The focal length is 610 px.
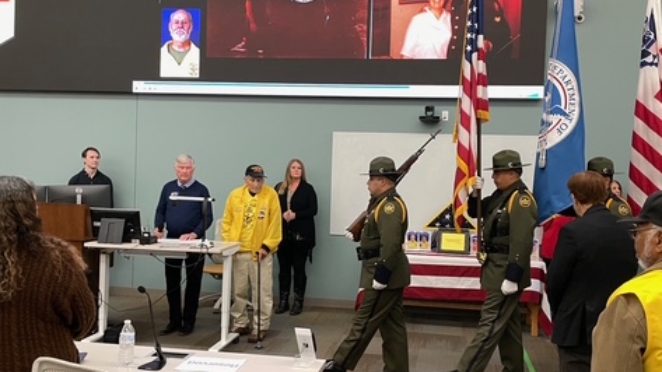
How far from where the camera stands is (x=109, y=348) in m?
2.82

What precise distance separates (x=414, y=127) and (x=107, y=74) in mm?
3720

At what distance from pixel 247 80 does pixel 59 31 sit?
2.41 meters

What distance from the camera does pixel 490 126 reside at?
6716 millimetres

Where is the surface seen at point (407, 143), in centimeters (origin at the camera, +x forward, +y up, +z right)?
(684, 48, 87)

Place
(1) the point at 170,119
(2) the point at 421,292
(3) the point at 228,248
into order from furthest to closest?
(1) the point at 170,119, (2) the point at 421,292, (3) the point at 228,248

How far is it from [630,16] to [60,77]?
6.58 meters

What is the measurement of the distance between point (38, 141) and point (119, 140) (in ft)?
3.58

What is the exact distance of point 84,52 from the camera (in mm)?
7414

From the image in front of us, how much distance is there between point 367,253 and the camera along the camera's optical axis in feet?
14.6

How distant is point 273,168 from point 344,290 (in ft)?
5.37

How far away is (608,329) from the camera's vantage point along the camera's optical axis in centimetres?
159

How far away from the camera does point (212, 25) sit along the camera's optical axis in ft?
23.3

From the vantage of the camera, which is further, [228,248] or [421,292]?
[421,292]

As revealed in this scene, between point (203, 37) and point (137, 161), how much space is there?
1698 mm

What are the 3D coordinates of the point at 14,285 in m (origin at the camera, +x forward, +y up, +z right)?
(2.10, -0.34, -1.07)

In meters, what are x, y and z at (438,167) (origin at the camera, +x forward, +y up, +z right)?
(6.81, 0.21, 1.21)

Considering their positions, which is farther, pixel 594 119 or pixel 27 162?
pixel 27 162

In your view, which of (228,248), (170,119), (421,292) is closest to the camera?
(228,248)

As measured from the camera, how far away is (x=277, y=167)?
7155 mm

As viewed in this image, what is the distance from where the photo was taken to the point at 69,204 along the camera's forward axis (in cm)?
519

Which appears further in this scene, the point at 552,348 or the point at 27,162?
the point at 27,162

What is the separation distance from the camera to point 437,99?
6.75m
